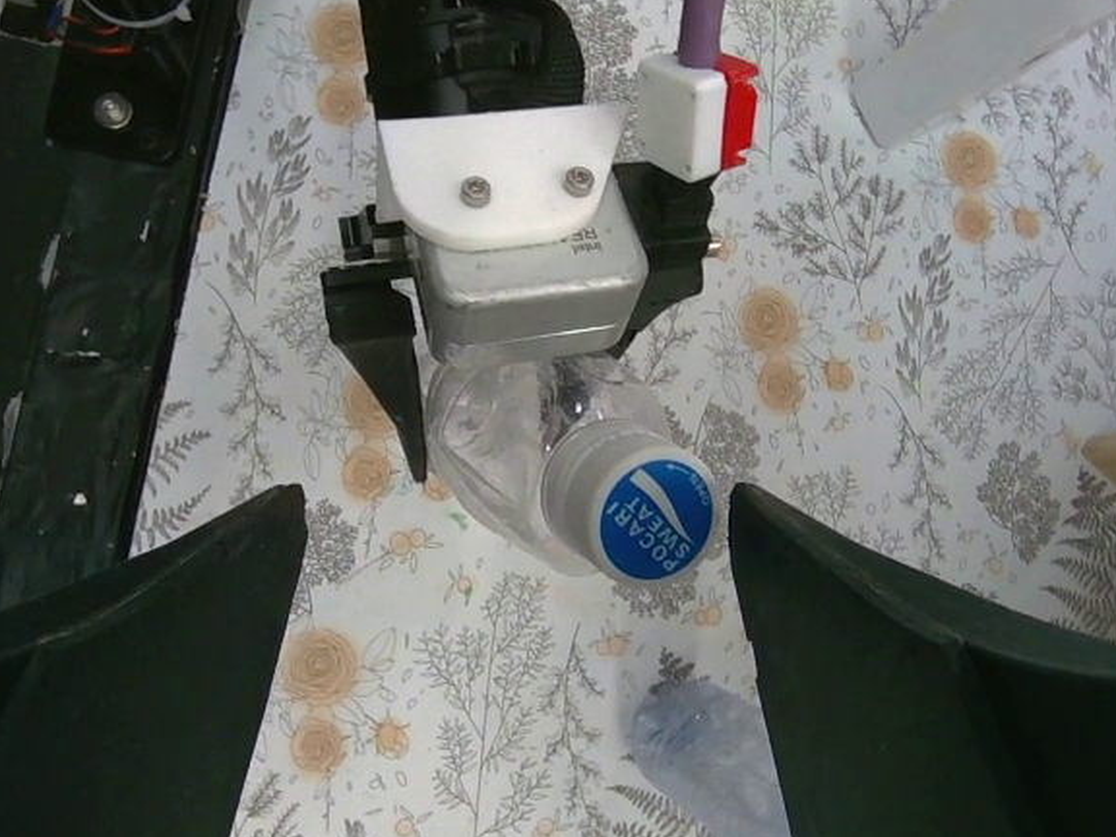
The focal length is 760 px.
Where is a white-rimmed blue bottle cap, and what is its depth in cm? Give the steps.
Location: (630, 504)
Edges: (554, 450), (706, 551)
Apparent span = sqrt((706 - 554)^2 + (551 - 450)^2) = 182 px
True span ≈ 3.6 cm
Depth = focal length * true span / apparent span = 760 * 3.6 / 182 = 15.0 cm
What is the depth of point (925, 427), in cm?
47.0
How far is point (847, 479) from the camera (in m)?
0.46
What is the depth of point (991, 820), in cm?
6.8
